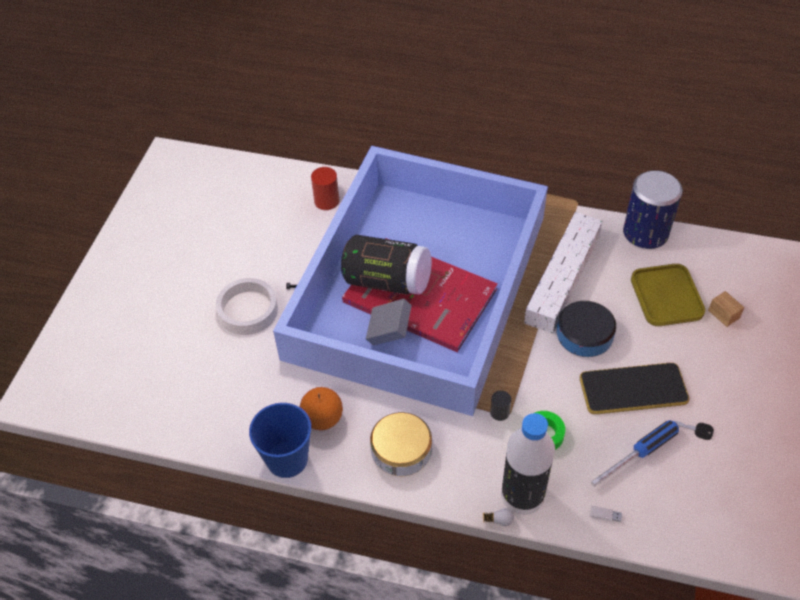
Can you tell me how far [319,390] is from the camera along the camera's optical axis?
1.332 meters

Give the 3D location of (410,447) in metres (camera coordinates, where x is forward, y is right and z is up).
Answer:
(1.296, 0.014, -0.199)

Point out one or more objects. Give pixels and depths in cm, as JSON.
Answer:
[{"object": "jar", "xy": [386, 264], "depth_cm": 143.1}, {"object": "phone", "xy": [633, 388], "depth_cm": 137.6}]

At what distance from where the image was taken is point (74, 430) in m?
1.365

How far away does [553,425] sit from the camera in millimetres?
1340

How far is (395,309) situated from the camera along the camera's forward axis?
1.409 metres

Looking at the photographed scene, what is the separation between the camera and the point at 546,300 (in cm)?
143.9

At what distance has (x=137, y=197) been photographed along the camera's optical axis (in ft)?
5.390

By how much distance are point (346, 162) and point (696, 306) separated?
1643 mm

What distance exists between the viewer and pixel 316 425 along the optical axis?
1323 millimetres

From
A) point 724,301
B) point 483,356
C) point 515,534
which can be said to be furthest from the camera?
point 724,301

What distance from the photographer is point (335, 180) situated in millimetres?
1575

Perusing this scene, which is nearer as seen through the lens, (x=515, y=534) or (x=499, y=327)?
(x=515, y=534)

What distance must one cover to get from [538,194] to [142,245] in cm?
64.8

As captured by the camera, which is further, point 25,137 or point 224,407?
point 25,137

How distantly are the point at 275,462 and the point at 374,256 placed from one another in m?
0.354

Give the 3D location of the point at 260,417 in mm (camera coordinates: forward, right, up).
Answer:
(1284, -186, -157)

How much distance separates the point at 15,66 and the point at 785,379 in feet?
9.119
